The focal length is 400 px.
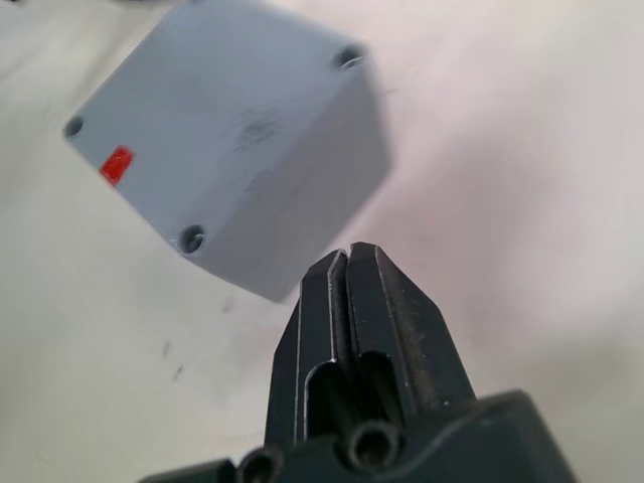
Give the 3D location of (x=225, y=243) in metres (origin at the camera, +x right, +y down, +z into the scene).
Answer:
(-0.024, 0.001, 0.099)

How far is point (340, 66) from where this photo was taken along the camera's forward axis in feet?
0.34

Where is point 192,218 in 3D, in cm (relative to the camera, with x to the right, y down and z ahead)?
(-3.2, -0.5, 9.5)

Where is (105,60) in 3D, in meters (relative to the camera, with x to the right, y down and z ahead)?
(-0.119, -0.096, 0.212)

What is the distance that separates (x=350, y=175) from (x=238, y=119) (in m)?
0.04

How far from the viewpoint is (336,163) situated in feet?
0.39

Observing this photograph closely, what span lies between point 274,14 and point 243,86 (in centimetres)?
2.7

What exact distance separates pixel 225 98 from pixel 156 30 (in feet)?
0.14

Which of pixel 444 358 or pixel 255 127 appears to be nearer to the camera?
pixel 444 358

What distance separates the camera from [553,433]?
0.11 m

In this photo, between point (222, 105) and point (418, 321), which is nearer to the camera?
point (418, 321)

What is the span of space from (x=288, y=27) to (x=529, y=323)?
113 mm

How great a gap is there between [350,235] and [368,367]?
83mm

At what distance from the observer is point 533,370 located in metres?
0.12

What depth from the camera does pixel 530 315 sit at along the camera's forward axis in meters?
0.12

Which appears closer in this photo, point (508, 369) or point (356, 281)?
point (356, 281)

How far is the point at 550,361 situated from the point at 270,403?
0.305 feet

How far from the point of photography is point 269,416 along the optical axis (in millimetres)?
63

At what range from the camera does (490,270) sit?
0.13 metres

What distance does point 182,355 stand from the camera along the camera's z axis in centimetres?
13.8

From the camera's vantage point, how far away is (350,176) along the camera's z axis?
12.8 cm
